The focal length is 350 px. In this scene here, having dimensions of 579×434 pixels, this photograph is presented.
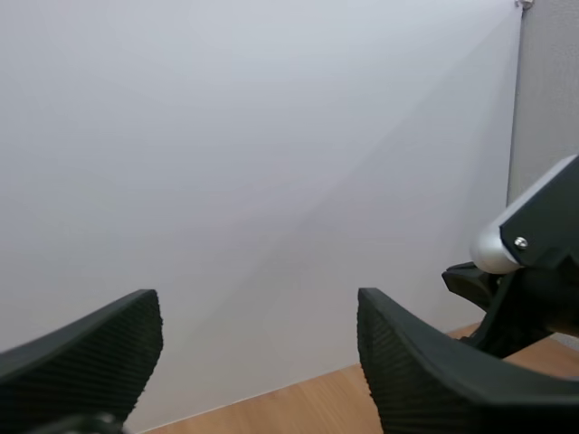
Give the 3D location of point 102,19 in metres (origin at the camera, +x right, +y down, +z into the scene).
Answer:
(-0.225, -0.229, 0.405)

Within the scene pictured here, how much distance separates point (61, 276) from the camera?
1.435 feet

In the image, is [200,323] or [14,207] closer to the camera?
[14,207]

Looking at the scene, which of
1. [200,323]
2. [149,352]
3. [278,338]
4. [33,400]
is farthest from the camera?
[278,338]

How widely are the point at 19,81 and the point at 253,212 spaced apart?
31.3cm

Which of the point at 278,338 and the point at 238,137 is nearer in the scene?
the point at 238,137

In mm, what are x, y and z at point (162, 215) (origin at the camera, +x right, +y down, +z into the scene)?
(-179, -1, 470)

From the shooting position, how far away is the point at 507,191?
2.375 ft

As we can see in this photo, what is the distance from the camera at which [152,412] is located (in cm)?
51.6

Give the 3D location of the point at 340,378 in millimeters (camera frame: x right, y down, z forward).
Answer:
(79, 290, 624)

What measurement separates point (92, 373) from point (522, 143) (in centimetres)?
79.6

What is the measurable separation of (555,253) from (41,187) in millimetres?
502

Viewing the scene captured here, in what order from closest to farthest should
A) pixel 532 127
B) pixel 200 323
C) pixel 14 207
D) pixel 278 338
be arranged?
pixel 14 207 < pixel 200 323 < pixel 278 338 < pixel 532 127

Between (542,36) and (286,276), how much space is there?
61.3 centimetres

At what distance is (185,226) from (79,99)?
0.647ft

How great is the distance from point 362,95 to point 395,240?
0.843ft

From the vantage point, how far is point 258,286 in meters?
0.543

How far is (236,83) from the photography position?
0.476 metres

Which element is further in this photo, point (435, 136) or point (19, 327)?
point (435, 136)

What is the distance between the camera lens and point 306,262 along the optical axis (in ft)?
1.865

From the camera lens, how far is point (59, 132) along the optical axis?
16.09 inches

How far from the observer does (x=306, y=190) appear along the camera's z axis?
0.545 m

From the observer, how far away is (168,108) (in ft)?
1.473
